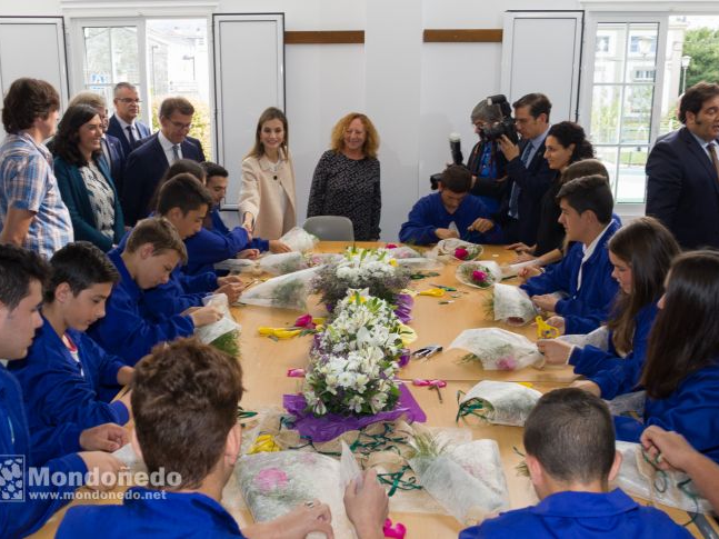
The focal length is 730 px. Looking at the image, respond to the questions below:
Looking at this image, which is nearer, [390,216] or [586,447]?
[586,447]

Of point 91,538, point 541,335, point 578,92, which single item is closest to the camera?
point 91,538

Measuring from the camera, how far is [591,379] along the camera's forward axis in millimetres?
2387

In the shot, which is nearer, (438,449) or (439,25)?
(438,449)

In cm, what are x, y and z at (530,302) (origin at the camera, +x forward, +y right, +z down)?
(328, 76, 15)

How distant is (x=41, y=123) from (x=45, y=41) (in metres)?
4.14

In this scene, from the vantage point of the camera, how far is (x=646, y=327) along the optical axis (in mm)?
2422

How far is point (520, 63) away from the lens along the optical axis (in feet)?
22.7

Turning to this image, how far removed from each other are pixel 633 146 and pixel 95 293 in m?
6.20

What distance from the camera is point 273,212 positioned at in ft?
17.3

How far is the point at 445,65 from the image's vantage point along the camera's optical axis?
705 centimetres

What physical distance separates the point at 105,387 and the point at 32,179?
4.54 ft

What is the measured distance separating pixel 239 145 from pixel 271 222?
2090 mm

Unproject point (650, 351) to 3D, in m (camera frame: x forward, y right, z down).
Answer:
(2.02, 0.80, 0.22)

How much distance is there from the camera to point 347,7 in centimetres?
702

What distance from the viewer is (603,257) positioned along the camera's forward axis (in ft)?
10.6

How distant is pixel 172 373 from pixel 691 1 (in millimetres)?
7008

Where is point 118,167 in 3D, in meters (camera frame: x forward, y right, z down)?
(5.17, -1.71, -0.73)

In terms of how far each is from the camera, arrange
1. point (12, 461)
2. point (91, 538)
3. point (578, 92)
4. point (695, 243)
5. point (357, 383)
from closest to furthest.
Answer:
1. point (91, 538)
2. point (12, 461)
3. point (357, 383)
4. point (695, 243)
5. point (578, 92)

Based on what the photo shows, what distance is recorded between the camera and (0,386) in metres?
1.65

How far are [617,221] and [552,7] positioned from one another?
4.24m

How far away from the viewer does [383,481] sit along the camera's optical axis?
1.86 m
